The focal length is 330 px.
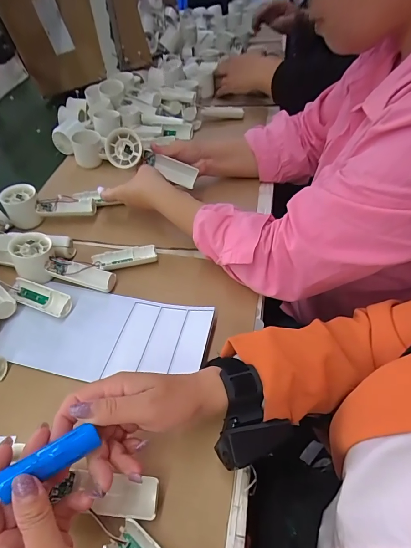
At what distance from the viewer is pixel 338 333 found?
361mm

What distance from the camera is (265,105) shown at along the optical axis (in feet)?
2.89

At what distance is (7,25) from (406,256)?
3.529ft

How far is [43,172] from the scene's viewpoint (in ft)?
3.76

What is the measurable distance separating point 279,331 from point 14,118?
3.621 feet

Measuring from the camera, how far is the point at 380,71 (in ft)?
1.50

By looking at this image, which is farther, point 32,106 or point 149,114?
point 32,106

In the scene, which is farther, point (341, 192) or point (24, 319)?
point (24, 319)

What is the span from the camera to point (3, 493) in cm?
18.9

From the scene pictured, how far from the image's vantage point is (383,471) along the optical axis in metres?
0.23

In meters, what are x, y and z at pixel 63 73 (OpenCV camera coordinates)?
(-0.400, -0.546, 0.964)

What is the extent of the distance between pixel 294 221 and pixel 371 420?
223 mm

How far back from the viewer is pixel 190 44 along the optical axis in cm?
109.8

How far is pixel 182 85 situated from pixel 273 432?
802 mm

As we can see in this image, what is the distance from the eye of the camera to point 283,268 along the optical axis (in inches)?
15.63

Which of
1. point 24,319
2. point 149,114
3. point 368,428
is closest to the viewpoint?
point 368,428

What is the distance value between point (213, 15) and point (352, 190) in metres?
1.35

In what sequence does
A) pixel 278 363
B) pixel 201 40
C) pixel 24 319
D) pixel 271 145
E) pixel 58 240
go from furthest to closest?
pixel 201 40
pixel 271 145
pixel 58 240
pixel 24 319
pixel 278 363

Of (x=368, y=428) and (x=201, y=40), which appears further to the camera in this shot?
(x=201, y=40)

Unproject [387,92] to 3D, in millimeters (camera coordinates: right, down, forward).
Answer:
(169, -166, 357)

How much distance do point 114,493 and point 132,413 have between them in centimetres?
9.7

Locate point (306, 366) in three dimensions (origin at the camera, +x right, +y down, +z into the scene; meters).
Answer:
(0.094, 0.089, 0.315)

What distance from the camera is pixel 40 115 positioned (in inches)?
41.25
